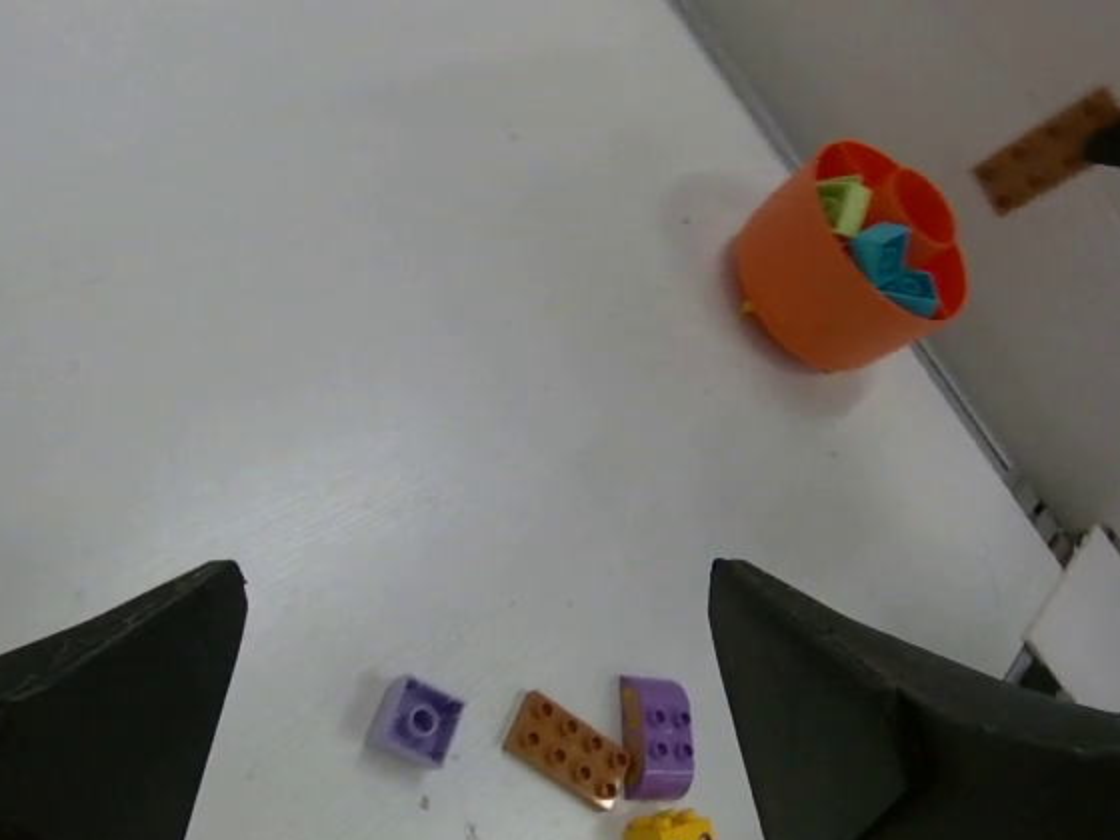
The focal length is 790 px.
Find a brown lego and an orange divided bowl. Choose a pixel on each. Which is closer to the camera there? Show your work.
Brown lego: pixel (551, 741), depth ~ 38.2 cm
Orange divided bowl: pixel (809, 291), depth ~ 52.2 cm
Depths: 38.2 < 52.2
Closer to the camera: brown lego
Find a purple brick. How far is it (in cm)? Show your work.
Pixel: (653, 705)
Edge pixels: (654, 678), (661, 798)
Span in the image = sqrt((661 - 654)**2 + (798 - 678)**2) = 120 px
Physical span ~ 6.0 cm
Depth = focal length * physical span / span in the image = 790 * 6.0 / 120 = 39.5 cm
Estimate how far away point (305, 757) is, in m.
0.337
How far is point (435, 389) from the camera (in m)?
0.434
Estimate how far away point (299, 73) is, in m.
0.471
